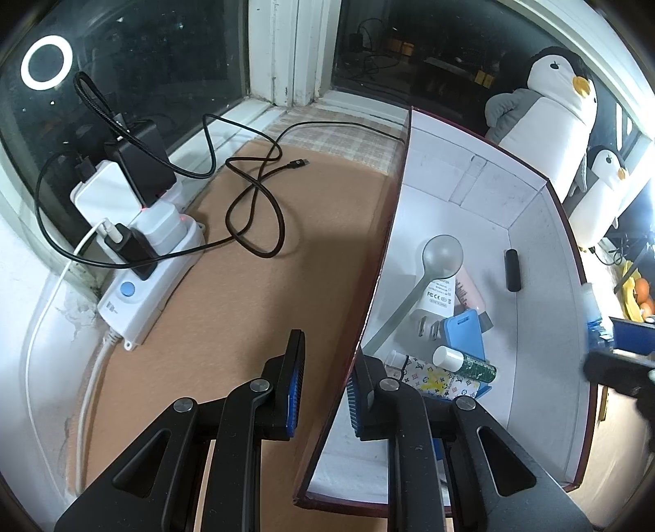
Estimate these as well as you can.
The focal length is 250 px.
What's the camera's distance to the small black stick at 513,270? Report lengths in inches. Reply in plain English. From the viewpoint of this photo, the small black stick at 513,270 is 8.9 inches away.
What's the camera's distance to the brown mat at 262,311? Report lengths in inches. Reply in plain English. From the viewpoint of this photo, the brown mat at 262,311 is 7.7 inches away.
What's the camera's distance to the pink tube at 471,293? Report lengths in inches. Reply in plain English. From the viewpoint of this photo, the pink tube at 471,293 is 7.8 inches away.
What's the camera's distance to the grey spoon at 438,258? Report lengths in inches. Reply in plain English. From the viewpoint of this photo, the grey spoon at 438,258 is 7.5 inches away.
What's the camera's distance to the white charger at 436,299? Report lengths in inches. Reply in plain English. From the viewpoint of this photo, the white charger at 436,299 is 7.3 inches away.
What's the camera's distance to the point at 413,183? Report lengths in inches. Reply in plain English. From the viewpoint of this photo, the point at 413,183 is 11.1 inches away.
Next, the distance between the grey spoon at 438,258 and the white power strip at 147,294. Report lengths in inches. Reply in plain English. Between the grey spoon at 438,258 and the white power strip at 147,294, the distance is 9.3 inches.
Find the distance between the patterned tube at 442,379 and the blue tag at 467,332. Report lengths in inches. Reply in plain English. Measured in 3D, the distance from the patterned tube at 442,379 to the blue tag at 467,332 is 1.7 inches.
